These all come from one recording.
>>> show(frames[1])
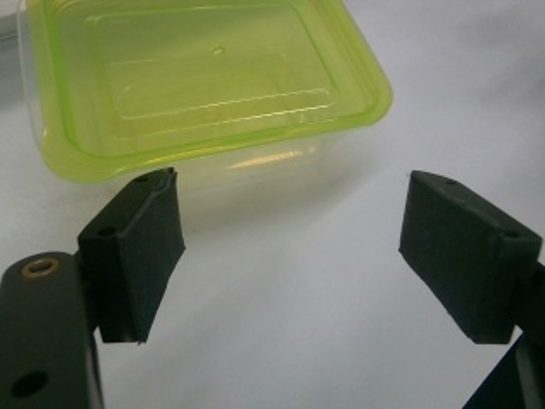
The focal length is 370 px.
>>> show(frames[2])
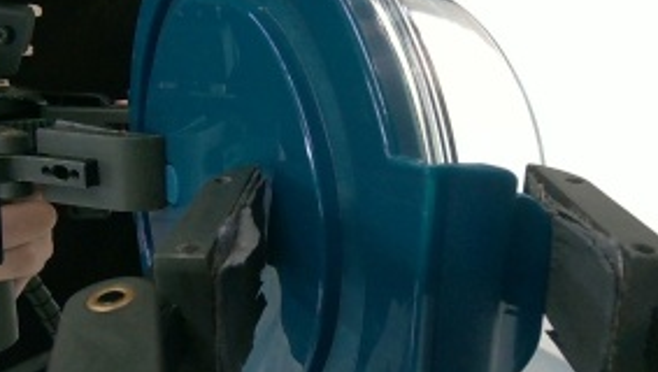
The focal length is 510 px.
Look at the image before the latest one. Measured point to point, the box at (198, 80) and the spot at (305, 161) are 79 mm apart.
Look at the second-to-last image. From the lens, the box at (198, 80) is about 216 mm away.
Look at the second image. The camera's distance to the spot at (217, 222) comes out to 78 mm.
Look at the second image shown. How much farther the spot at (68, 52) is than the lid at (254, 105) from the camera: 981 mm.
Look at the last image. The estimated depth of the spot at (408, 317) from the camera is 73 mm.
